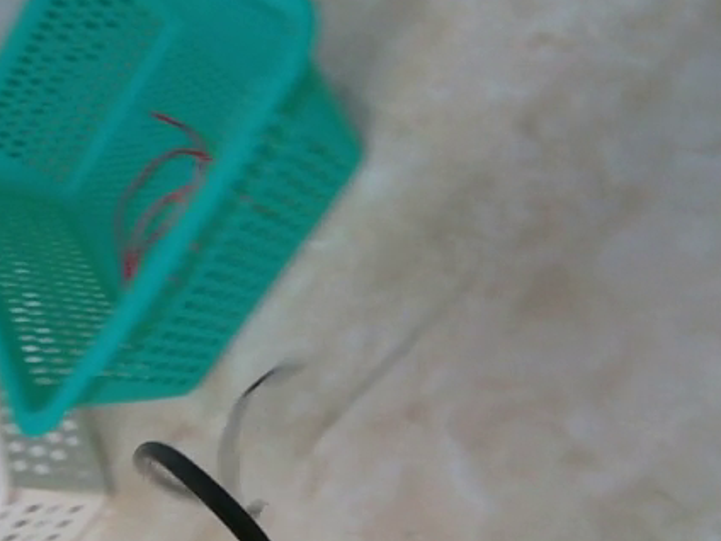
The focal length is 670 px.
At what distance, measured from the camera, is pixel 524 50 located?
0.360 m

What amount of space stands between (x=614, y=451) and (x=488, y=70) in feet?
0.673

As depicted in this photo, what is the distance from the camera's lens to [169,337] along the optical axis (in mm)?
354

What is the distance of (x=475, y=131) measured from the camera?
14.14 inches

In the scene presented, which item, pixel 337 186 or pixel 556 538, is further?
pixel 337 186

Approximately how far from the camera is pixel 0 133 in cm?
54.5

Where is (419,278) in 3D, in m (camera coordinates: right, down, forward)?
(0.029, 0.004, 0.348)

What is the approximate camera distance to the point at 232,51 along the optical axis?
1.617ft

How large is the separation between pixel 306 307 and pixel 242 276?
0.137ft

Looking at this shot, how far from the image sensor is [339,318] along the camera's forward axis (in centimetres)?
36.8

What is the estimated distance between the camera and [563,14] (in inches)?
13.90

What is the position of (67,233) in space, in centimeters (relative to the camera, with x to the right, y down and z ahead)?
(-24.2, -3.1, 53.6)

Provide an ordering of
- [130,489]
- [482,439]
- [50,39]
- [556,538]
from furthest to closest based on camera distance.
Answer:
[50,39] → [130,489] → [482,439] → [556,538]

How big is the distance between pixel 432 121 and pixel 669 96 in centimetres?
11.8

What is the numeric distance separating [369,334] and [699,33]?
7.82 inches

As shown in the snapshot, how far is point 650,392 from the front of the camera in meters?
0.267

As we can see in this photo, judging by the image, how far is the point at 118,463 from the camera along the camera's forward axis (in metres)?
0.436

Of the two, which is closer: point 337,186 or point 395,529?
point 395,529

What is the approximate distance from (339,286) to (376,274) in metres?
0.025

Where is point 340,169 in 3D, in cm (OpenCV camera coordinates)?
(-1.2, -5.5, 37.8)

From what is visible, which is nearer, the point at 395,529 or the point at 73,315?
the point at 395,529

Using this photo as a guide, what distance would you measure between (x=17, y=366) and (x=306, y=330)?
16.6 centimetres

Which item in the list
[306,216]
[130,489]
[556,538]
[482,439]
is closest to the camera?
[556,538]
